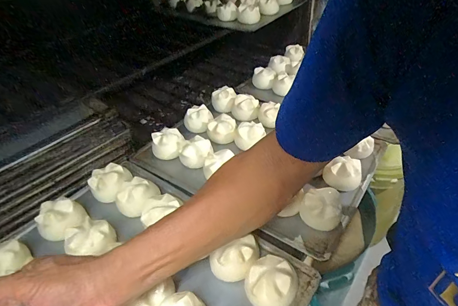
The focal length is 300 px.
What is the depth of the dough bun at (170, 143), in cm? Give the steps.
Edge pixels: (152, 143), (185, 143)
True size ≈ 7.0 cm
Size in the image = 185 - 152 = 33 px
Depth = focal length × true size / size in the image = 300 × 7.0 / 33 = 63.6 cm
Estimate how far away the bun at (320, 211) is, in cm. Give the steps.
Edge pixels: (323, 187), (323, 231)
True size ≈ 7.1 cm
Size in the image = 231 - 187 = 44 px
Depth = focal length × true size / size in the image = 300 × 7.1 / 44 = 48.4 cm
